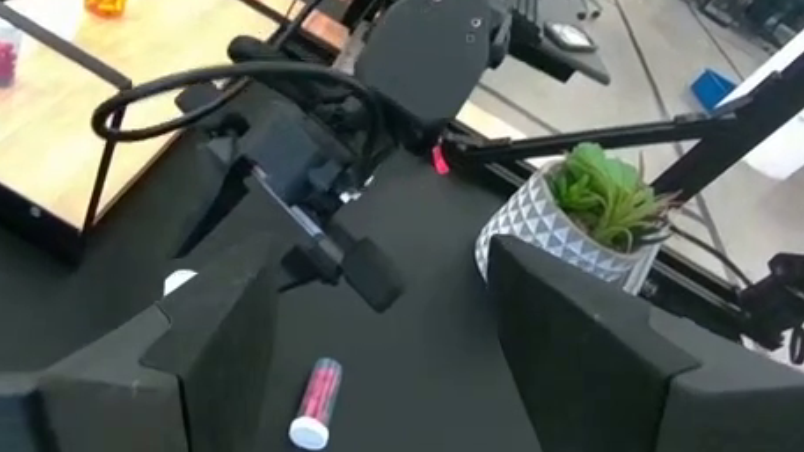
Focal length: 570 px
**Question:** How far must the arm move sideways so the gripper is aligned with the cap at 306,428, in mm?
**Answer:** Looks like 29 mm to the left.

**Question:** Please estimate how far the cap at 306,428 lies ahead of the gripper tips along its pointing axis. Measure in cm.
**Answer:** 20.6 cm from the fingertips.

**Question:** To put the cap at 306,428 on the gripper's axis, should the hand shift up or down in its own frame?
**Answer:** You'd move down.

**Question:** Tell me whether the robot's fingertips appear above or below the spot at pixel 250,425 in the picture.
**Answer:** The robot's fingertips appear above the spot at pixel 250,425 in the picture.

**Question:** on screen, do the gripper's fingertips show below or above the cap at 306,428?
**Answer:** In the frame, the gripper's fingertips are above the cap at 306,428.

